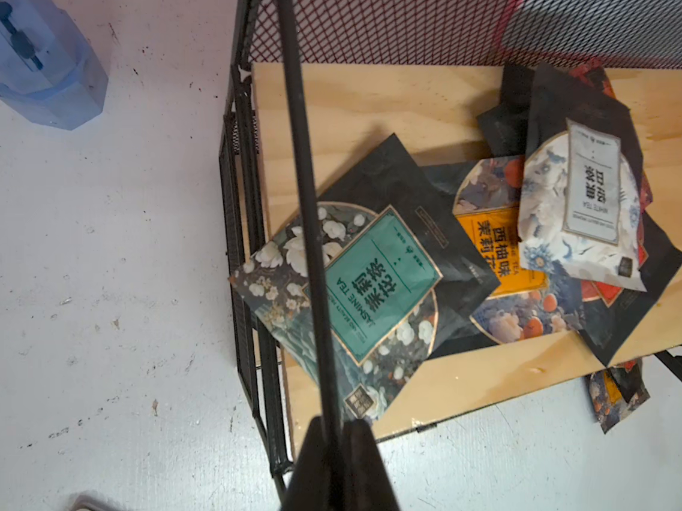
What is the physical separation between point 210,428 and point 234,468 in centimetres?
3.4

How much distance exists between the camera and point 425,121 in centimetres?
17.9

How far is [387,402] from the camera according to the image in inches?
6.90

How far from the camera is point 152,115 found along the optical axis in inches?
11.89

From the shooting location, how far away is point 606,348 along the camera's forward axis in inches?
8.46

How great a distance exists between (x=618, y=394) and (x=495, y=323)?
0.35 meters

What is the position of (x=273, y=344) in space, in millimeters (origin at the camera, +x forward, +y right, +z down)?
(176, -29, 35)

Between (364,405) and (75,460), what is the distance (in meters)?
0.23

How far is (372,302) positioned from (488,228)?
6.6 centimetres

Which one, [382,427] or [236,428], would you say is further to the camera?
[236,428]

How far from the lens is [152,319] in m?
0.30

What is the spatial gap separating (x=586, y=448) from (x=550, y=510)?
67mm

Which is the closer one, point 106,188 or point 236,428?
point 106,188

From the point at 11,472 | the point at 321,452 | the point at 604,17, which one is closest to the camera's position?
the point at 321,452

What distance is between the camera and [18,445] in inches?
10.74

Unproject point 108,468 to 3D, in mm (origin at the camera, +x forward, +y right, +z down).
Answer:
(287, -160, 135)

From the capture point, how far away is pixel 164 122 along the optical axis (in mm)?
305

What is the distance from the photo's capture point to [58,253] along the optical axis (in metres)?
0.28

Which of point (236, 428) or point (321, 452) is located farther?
point (236, 428)

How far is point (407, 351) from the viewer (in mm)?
177

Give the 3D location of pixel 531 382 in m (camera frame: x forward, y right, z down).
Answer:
(0.203, 0.092, 0.056)

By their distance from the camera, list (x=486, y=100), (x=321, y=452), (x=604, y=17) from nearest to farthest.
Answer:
(x=321, y=452) → (x=604, y=17) → (x=486, y=100)

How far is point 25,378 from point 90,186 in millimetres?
130
